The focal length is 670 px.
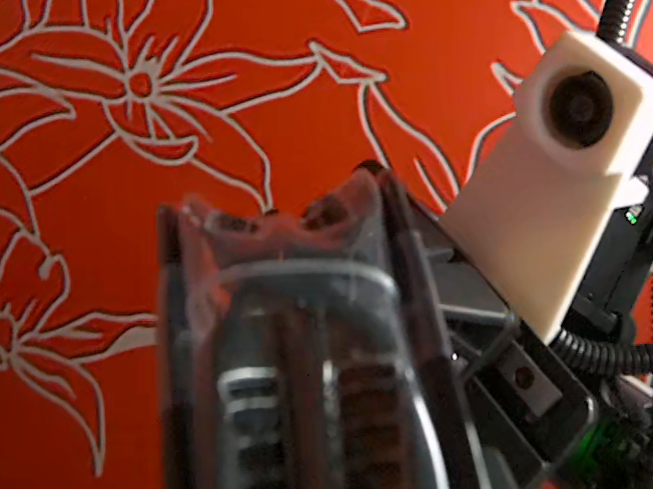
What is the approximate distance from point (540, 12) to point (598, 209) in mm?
557

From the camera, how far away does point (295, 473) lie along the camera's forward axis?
0.08m

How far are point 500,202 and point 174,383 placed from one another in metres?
0.14

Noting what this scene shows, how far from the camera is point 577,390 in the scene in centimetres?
19.0

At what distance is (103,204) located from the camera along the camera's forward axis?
0.78 m

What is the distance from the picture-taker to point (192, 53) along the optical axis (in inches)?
29.07

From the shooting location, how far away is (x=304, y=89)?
2.378ft

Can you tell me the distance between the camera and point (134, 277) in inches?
30.77

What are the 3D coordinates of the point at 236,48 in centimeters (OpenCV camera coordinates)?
(-9.8, -20.7, 73.0)

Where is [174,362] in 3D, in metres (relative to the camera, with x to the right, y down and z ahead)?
(-0.018, 0.012, 0.086)

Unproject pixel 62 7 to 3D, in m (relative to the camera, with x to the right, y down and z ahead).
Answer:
(-0.300, -0.257, 0.754)

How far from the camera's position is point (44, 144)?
30.61 inches

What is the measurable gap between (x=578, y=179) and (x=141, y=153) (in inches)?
25.29

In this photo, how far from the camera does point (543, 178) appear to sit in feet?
0.64

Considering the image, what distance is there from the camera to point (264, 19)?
0.72m
